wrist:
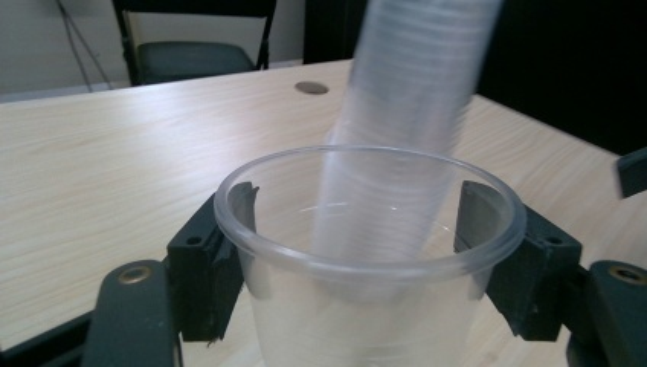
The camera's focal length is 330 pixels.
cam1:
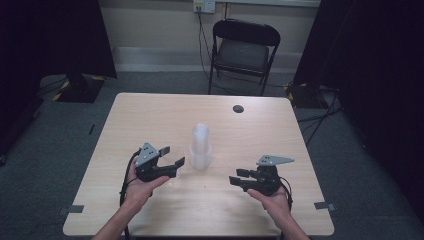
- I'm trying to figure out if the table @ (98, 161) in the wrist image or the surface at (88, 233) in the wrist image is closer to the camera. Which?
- the surface at (88, 233) in the wrist image
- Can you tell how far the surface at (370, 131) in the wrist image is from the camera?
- 5.5 in
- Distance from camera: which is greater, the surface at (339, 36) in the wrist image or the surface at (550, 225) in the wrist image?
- the surface at (339, 36) in the wrist image
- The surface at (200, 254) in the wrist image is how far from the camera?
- 2.7 in
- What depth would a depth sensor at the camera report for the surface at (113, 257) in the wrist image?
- 8.2 in
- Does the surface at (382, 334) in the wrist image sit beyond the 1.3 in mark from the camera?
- yes
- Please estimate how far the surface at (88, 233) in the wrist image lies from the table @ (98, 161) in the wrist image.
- 3.4 in
